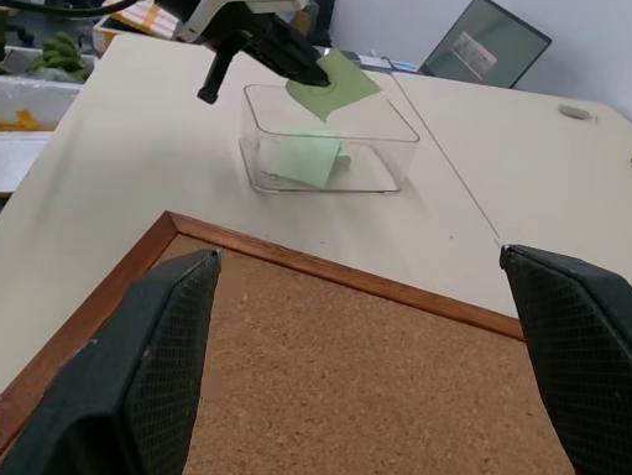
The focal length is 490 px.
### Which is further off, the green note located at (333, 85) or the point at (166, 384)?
Probably the green note located at (333, 85).

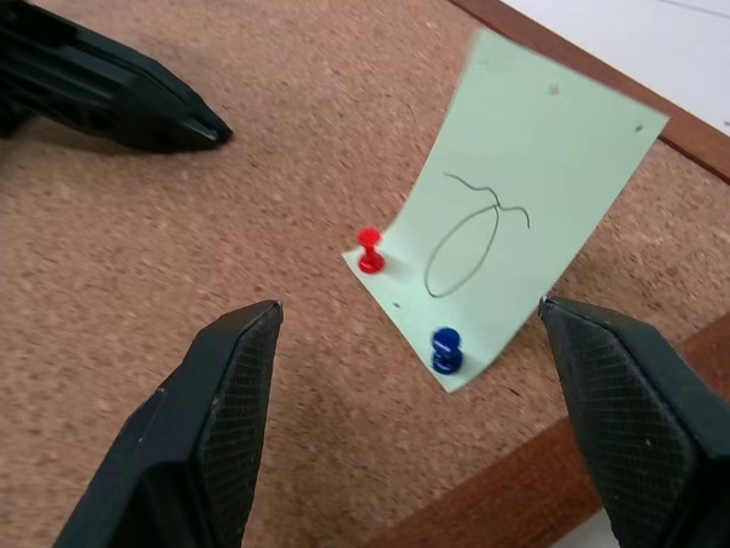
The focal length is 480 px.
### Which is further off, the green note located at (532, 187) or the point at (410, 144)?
Probably the point at (410, 144).

